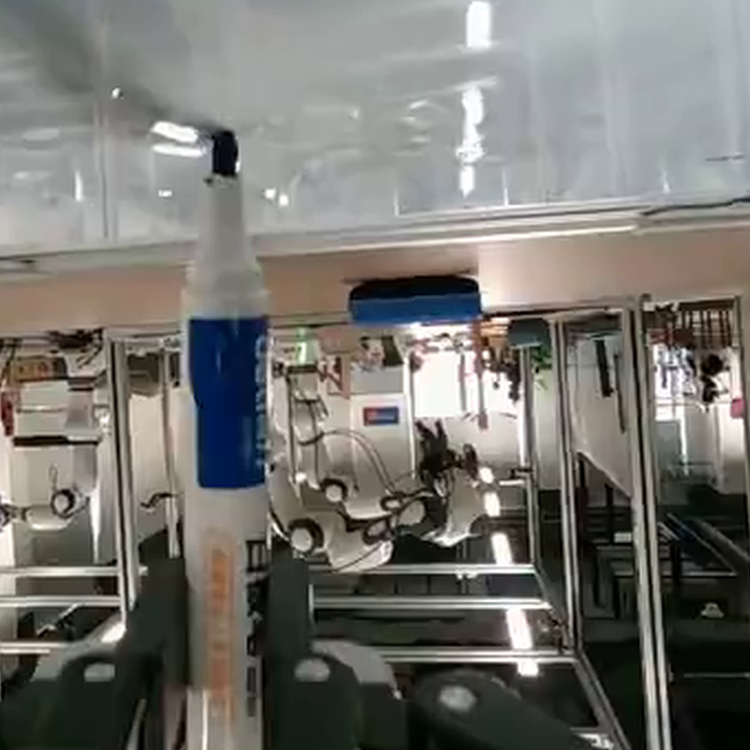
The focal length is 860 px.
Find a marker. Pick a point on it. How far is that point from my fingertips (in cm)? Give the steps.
Where the fingertips would meet: at (232, 601), depth: about 15.6 cm
Marker: at (226, 301), depth: about 13.4 cm
Ahead = object depth - fingertip depth = 13.4 - 15.6 = -2.2 cm
Right of the fingertips: about 0.0 cm
Down from the fingertips: about -5.4 cm
Total distance = sqrt(ahead^2 + right^2 + down^2) = sqrt((-2.2)^2 + 0.0^2 + (-5.4)^2) = 5.8 cm
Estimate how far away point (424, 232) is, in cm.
28.7
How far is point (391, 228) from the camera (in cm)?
28.0
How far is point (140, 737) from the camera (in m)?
0.109
